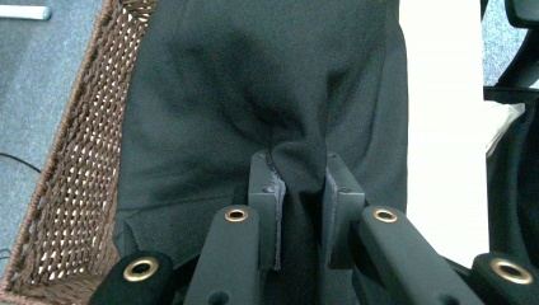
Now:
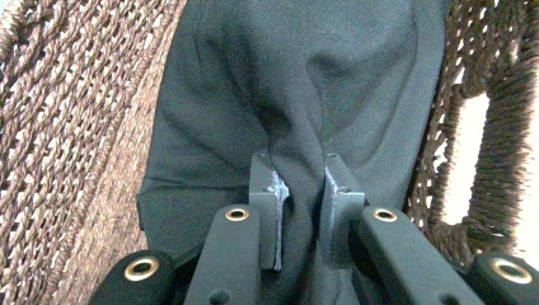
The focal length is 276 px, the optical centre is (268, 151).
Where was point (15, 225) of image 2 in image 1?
[73, 217]
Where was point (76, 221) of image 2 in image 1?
[104, 219]
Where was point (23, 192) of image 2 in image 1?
[75, 199]
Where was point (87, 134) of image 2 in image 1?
[104, 167]
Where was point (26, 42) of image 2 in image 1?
[72, 126]
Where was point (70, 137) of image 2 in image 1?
[95, 170]
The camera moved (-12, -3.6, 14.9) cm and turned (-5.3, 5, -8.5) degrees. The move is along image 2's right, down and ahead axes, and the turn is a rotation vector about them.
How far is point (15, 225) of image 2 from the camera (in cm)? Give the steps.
In image 1: (73, 217)
Lens distortion: small
Corrected for the turn = (73, 217) rotated by (5.3, -5, 8.5) degrees = (31, 161)
Shift in y = 161 - 225 = -64 px
Pixels from centre = 161 - 151 = 10 px
Depth = (focal length * move down - pixels from centre * move ahead) / shift = (276 * (-3.6) - 10 * 14.9) / (-64) = (-993.6 - 149) / (-64) = -1142.6 / (-64) = 17.9 cm
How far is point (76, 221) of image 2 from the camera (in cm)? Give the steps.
In image 1: (104, 219)
Lens distortion: small
Corrected for the turn = (104, 219) rotated by (5.3, -5, 8.5) degrees = (65, 168)
Shift in y = 168 - 221 = -53 px
Pixels from centre = 168 - 151 = 17 px
Depth = (focal length * move down - pixels from centre * move ahead) / shift = (276 * (-3.6) - 17 * 14.9) / (-53) = (-993.6 - 253.3) / (-53) = -1246.9 / (-53) = 23.5 cm
